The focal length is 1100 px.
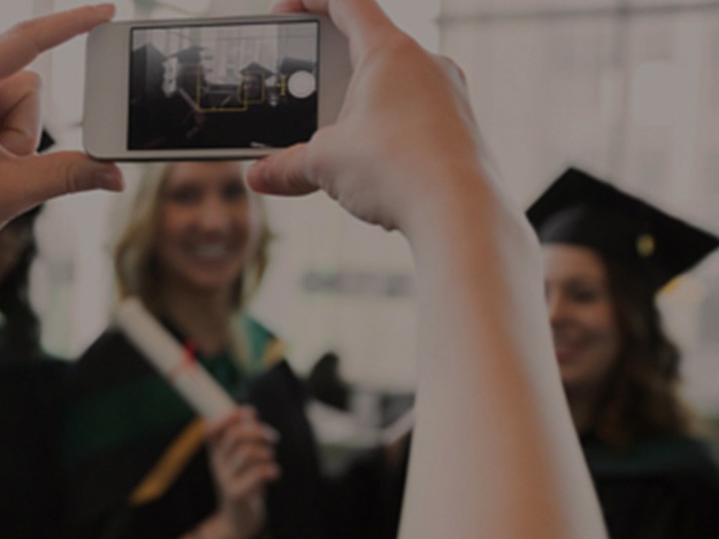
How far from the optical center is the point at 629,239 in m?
2.64

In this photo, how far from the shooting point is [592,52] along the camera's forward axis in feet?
17.1

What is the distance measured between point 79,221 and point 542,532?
4484 mm

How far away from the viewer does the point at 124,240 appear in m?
2.75

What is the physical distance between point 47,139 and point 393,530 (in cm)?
127

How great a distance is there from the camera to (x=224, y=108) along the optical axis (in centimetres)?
82

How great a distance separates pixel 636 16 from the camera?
512cm

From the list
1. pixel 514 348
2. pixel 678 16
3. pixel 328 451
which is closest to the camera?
pixel 514 348

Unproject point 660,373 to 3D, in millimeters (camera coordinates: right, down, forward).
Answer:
(715, 247, 2613)

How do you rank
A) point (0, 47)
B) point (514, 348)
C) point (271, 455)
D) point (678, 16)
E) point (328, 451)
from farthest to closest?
point (678, 16) → point (328, 451) → point (271, 455) → point (0, 47) → point (514, 348)

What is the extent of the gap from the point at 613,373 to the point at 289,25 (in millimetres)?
1960

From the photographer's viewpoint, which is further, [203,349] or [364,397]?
[364,397]

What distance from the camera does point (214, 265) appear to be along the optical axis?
2743 mm

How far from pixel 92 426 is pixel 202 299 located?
41 centimetres

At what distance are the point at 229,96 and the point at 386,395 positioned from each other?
424 cm

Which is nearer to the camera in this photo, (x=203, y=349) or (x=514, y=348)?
(x=514, y=348)

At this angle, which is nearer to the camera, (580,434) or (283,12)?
(283,12)

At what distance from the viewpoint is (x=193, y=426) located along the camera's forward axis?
268cm

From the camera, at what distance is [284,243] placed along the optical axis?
18.3 feet

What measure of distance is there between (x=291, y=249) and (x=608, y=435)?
321 cm

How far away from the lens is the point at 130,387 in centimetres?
278

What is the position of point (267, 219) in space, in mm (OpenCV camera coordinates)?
(-238, -128, 2853)

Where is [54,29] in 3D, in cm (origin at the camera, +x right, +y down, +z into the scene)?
(-19, -15, 71)
